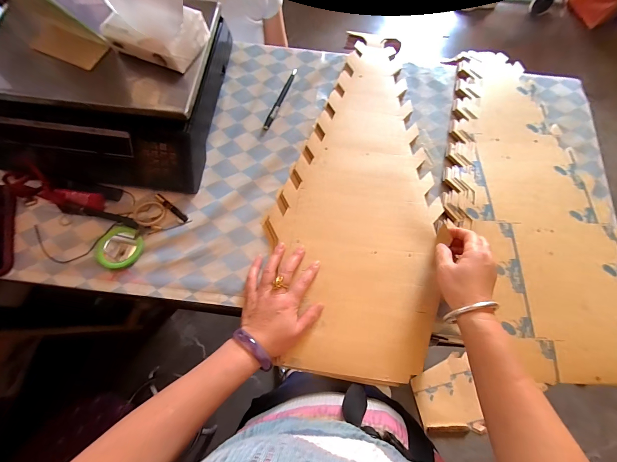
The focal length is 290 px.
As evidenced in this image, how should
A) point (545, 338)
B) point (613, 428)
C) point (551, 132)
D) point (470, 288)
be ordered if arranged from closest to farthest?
1. point (470, 288)
2. point (545, 338)
3. point (551, 132)
4. point (613, 428)

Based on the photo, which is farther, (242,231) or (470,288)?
(242,231)

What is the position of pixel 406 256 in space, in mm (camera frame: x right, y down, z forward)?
(150, 39, 445)

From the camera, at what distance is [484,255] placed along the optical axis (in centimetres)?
36.7

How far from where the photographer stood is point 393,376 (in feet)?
1.300

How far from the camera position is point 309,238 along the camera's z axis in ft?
1.506

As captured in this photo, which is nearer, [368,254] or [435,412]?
[368,254]

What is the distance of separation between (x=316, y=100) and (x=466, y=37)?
6.981 ft

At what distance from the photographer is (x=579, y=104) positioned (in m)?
0.569

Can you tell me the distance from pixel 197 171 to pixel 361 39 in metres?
0.448

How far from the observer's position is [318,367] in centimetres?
40.3

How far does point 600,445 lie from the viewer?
3.489 feet

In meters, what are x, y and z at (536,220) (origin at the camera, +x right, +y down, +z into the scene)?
(0.367, -0.018, 0.467)

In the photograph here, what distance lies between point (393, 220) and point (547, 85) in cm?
46.0

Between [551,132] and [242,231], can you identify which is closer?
[242,231]

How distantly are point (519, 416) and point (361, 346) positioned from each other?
0.183 metres

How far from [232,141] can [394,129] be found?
11.62 inches

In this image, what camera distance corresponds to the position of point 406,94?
0.567 m

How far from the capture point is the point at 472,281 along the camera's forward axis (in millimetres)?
349

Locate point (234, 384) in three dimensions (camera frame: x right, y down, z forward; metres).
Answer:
(-0.090, 0.188, 0.354)

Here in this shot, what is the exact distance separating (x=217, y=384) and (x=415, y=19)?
97.44 inches

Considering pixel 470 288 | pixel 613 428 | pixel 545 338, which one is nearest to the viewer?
pixel 470 288

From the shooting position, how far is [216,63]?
503 mm
